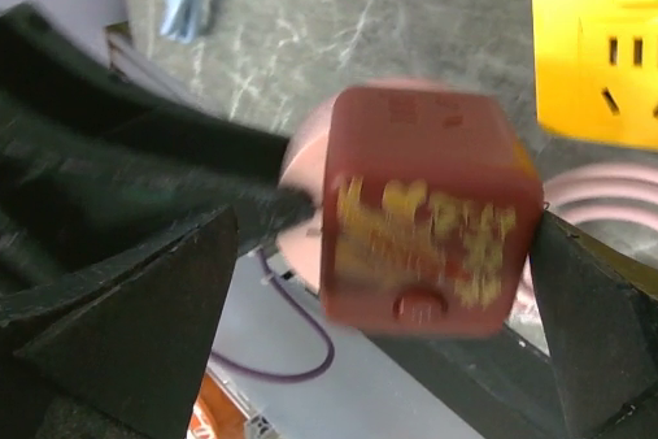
Prompt: How far does the red cube socket sit to either side of the jaws in millimeters?
Response: right: 14 mm

